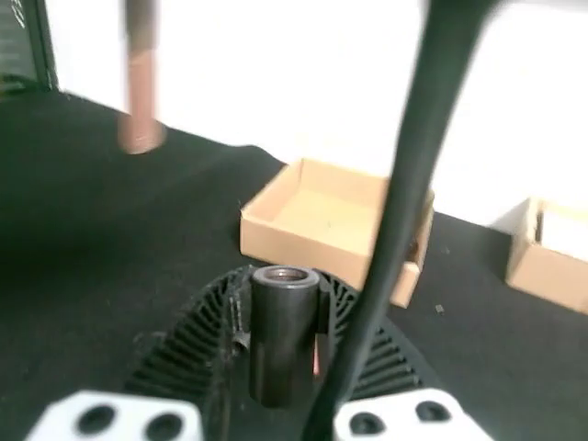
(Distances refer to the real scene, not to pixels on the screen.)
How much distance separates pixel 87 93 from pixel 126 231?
362 mm

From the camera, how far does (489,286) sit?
0.380 metres

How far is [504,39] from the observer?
391 mm

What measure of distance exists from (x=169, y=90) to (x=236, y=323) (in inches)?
21.20

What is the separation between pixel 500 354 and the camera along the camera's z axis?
0.310 meters

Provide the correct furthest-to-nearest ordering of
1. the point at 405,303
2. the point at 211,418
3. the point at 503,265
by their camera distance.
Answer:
the point at 503,265, the point at 405,303, the point at 211,418

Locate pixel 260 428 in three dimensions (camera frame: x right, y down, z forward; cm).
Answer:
(-2.5, 12.0, 24.0)

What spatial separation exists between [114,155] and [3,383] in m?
0.332

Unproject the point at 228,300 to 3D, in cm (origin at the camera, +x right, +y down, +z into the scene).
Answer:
(-1.9, 2.1, 10.6)

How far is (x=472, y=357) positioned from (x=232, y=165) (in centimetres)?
35.9

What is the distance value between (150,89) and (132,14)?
0.74 inches

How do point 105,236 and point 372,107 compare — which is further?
point 372,107

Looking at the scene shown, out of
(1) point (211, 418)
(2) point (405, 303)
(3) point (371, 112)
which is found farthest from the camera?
(3) point (371, 112)

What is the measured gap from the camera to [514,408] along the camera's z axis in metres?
0.270

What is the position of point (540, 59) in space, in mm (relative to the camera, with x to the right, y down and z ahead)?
(220, -150, 387)

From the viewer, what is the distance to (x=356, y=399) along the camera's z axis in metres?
0.083

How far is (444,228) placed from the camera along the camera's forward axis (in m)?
0.465

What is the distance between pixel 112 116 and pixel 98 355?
46.6 cm

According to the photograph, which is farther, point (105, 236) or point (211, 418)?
point (105, 236)

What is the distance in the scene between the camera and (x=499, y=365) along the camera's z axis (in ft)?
0.987

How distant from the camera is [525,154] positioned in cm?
42.9

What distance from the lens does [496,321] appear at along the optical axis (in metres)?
0.341

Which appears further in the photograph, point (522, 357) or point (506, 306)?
point (506, 306)
